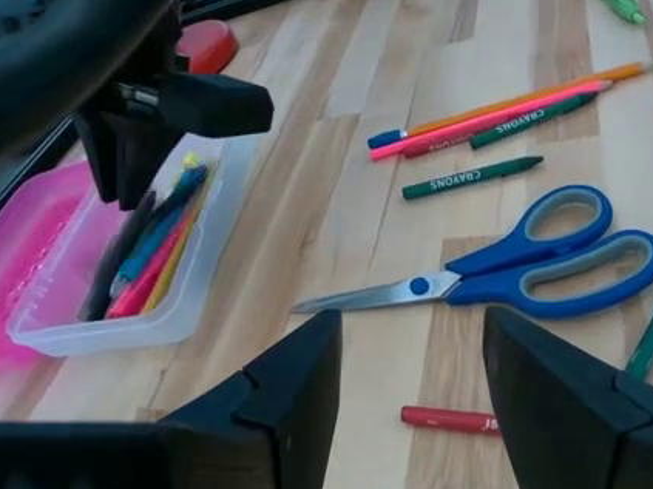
Which lies at a shorter distance from the camera: the scissors at 521,264 or pixel 433,246? Answer in JSON.

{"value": "scissors at 521,264"}

Estimate the camera's range to pixel 456,144. Report lengths in metres. Answer in JSON.

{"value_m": 0.340}

Tell me the distance from the camera to pixel 579,99. Report lengths in metres. Answer in JSON.

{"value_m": 0.311}

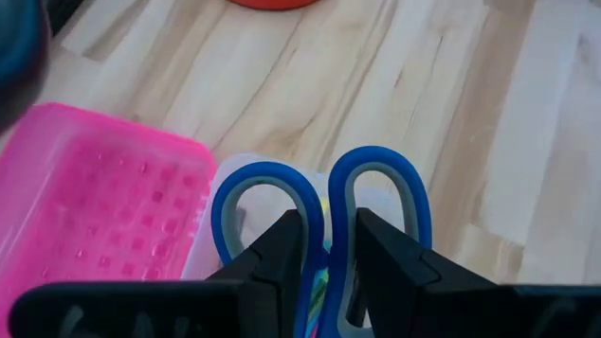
Which lies at a shorter distance from the camera: the bright pink textured lid at 86,217 or the small blue-handled scissors at 313,214? Answer in JSON.

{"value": "small blue-handled scissors"}

Estimate the camera's range to pixel 524,238. Report lengths in metres. Answer in JSON.

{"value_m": 0.220}

Tell me the distance from the camera to pixel 164,271. Report lengths in metres. Answer in JSON.

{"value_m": 0.206}

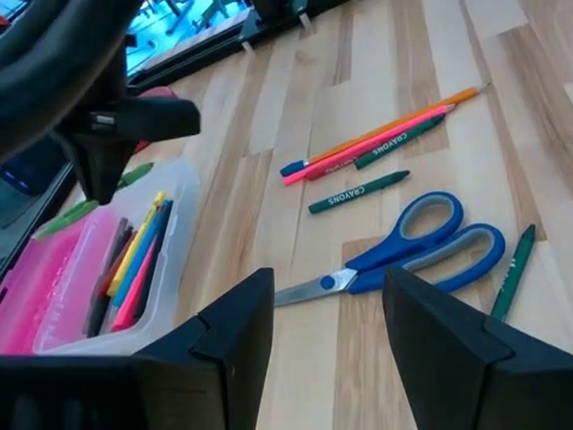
Which lies at a shorter distance from the camera: the scissors at 412,252 or pixel 196,59? Answer in JSON.

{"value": "scissors at 412,252"}

Estimate the camera's range to pixel 239,386. Report lengths in metres. Answer in JSON.

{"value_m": 0.068}

Tell me the distance from the camera to pixel 562,188. Report lengths in metres. Answer in JSON.

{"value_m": 0.242}

